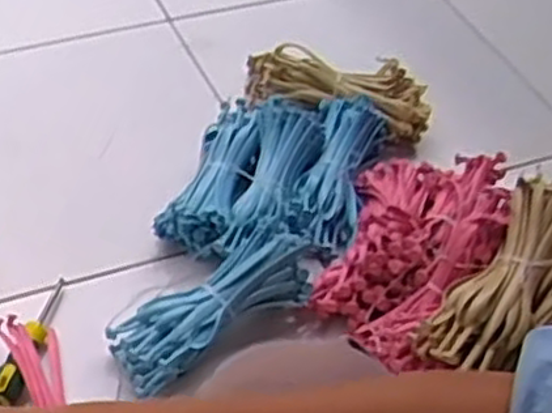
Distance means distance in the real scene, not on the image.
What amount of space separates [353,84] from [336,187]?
172 mm

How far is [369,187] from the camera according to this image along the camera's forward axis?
96.6cm

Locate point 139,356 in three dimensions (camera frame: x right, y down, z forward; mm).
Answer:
(-123, 136, 793)

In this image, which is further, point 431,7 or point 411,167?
point 431,7

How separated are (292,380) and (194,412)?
8.1 centimetres

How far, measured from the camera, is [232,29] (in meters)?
1.219

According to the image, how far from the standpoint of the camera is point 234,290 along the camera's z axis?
2.728ft

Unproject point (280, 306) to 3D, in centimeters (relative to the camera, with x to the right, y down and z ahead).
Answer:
(0.4, 9.7, 86.1)

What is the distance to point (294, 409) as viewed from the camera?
0.342m

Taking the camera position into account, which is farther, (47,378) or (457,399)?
(47,378)

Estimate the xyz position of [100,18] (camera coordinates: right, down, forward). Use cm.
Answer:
(-26.7, -28.4, 135.9)

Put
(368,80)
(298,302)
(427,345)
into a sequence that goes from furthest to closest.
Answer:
(368,80)
(298,302)
(427,345)

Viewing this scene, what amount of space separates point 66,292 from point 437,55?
0.737m

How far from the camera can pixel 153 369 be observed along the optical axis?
2.581 feet

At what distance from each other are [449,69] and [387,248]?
2.015ft

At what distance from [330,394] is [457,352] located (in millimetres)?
403

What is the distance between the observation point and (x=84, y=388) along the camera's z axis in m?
0.818

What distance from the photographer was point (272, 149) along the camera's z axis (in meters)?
0.959

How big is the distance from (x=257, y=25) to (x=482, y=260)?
0.590m

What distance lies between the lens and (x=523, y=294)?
0.745 meters

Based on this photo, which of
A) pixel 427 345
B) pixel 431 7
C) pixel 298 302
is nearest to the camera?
pixel 427 345

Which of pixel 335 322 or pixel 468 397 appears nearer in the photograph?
pixel 468 397

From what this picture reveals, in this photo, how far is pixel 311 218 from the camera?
923 mm
